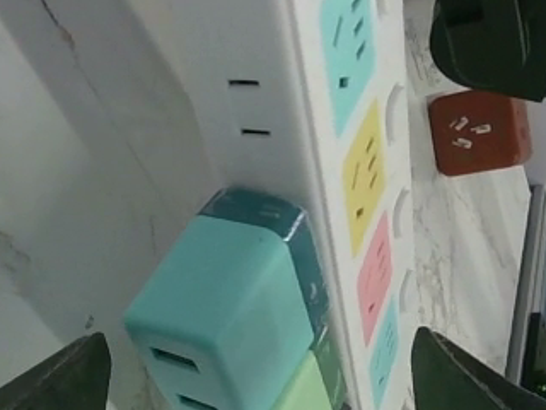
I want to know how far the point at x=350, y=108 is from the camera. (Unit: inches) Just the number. 6.6
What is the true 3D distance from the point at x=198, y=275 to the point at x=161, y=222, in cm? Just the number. 8.5
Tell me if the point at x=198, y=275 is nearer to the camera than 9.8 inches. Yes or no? yes
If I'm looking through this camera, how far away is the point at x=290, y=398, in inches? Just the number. 6.6
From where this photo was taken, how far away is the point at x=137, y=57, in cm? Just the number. 22.6
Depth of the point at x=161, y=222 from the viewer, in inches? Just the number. 8.8
